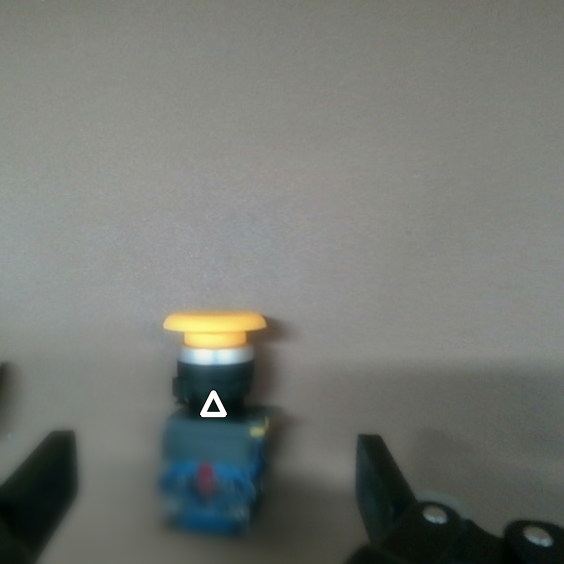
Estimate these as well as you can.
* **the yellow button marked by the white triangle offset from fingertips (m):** 0.003 left, 0.011 up and 0.009 forward
